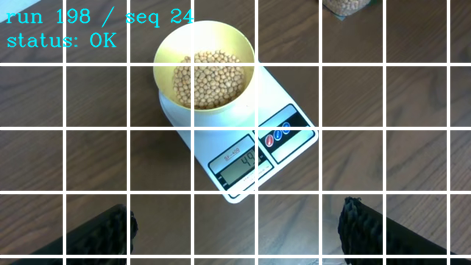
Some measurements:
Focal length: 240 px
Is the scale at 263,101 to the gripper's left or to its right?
Right.
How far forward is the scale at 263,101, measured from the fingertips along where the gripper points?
Roughly 243 mm.
